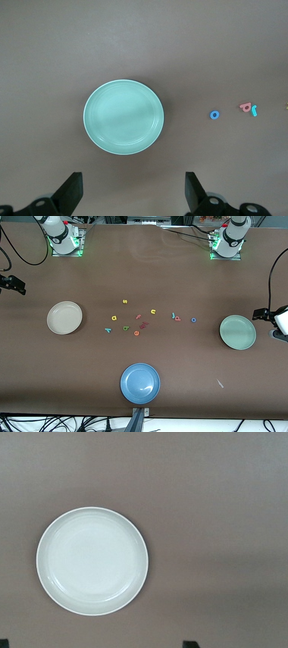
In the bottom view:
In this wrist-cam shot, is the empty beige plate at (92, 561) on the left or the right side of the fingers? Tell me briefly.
Looks like left.

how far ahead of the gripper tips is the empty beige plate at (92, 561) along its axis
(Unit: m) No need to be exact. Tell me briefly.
Around 0.38 m to go.

